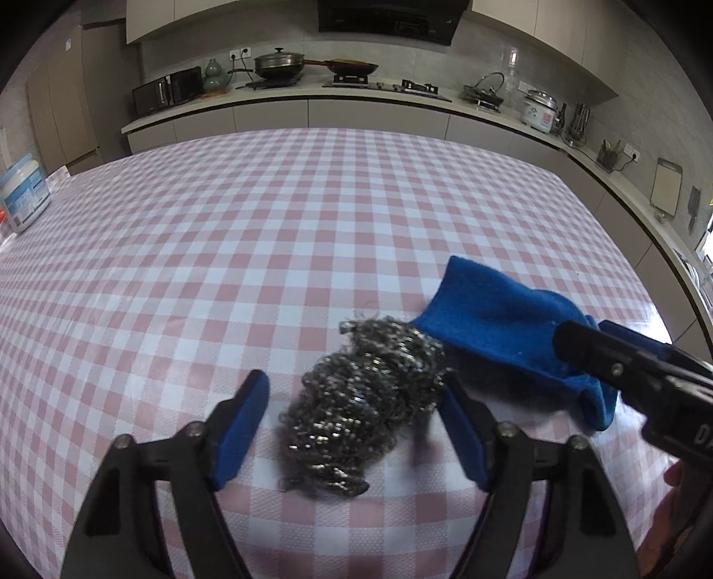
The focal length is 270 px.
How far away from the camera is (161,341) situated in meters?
0.152

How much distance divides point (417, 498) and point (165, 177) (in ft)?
1.513

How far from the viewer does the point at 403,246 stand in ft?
0.718

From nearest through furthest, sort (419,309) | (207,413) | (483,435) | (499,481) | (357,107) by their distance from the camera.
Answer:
1. (499,481)
2. (483,435)
3. (207,413)
4. (419,309)
5. (357,107)

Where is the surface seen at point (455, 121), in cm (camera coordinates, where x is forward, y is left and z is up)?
(121.6, -61.3, 104.4)

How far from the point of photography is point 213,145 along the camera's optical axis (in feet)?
1.224

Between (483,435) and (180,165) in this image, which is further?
(180,165)

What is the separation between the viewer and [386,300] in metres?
0.183

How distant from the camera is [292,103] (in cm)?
119.2

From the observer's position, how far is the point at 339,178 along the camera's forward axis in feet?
0.949

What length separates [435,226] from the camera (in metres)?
0.242

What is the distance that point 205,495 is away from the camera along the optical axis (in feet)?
0.157

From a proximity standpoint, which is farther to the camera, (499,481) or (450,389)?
(450,389)

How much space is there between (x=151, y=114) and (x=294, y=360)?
2.237 m

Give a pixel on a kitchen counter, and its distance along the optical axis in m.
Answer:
(357, 96), 1.172 m

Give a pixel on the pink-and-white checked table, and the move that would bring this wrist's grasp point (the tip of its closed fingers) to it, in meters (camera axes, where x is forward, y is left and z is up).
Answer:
[268, 223], offset (0.100, 0.072, 0.108)

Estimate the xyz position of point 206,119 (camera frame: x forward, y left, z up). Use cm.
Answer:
(122.2, 86.8, 113.9)

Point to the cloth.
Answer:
[504, 321]

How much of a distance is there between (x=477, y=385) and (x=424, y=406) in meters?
0.053

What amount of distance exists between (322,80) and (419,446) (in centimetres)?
196.6
